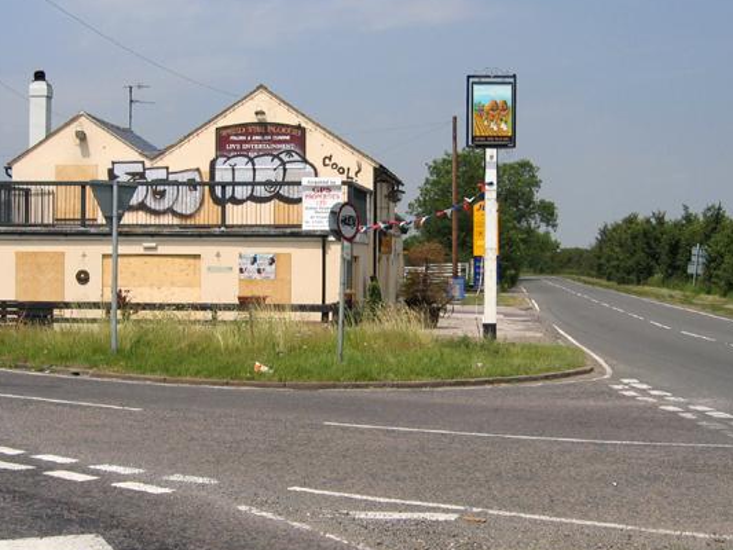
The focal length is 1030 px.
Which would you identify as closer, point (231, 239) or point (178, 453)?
point (178, 453)

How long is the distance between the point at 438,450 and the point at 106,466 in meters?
3.20

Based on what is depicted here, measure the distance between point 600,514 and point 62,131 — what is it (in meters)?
34.9

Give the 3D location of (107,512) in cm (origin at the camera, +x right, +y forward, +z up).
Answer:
(-181, 720, -166)

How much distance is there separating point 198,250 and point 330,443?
1763 centimetres

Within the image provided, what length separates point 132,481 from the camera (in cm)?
827

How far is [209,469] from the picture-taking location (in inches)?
350

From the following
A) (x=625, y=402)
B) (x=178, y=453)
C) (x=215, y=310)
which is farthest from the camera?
(x=215, y=310)

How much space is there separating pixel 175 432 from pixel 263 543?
4.89 meters

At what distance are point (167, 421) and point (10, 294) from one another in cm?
1752

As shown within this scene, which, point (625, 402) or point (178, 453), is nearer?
point (178, 453)

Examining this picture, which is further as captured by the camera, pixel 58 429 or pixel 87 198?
pixel 87 198

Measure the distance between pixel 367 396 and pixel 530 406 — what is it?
7.91ft

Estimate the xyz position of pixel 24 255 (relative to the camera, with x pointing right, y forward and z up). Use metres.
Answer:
(-9.32, 27.82, 0.54)

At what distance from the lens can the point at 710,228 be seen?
68566 millimetres

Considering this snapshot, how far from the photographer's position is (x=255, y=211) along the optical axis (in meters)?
29.1

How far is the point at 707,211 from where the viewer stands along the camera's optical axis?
72.5 metres

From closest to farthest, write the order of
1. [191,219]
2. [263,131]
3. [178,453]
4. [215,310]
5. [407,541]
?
[407,541] → [178,453] → [215,310] → [191,219] → [263,131]

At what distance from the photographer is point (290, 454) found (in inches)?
384

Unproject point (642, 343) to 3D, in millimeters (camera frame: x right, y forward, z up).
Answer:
(7617, 28620, -1874)

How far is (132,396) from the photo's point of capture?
47.8 ft

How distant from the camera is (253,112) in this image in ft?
125

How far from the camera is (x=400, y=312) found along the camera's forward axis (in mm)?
21903
